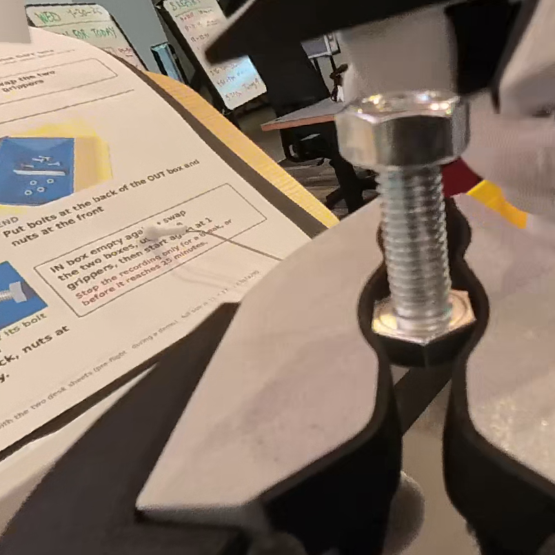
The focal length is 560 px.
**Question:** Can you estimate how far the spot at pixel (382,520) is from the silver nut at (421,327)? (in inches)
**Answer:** 12.7

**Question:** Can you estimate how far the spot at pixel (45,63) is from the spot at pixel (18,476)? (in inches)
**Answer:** 11.7

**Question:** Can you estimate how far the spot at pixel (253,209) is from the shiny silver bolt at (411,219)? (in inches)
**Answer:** 12.4

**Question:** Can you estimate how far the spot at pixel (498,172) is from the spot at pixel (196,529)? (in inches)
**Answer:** 5.8

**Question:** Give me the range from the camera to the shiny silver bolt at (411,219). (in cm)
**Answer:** 7.7

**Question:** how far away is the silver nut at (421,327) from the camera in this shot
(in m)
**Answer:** 0.084

